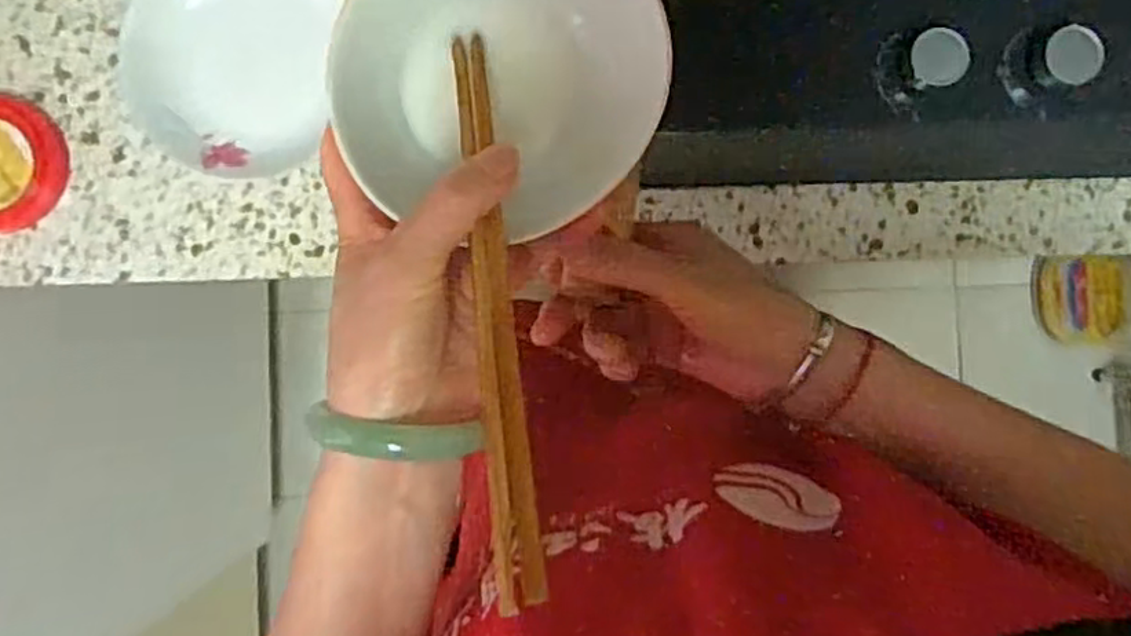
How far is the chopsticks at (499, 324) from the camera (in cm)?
31.3
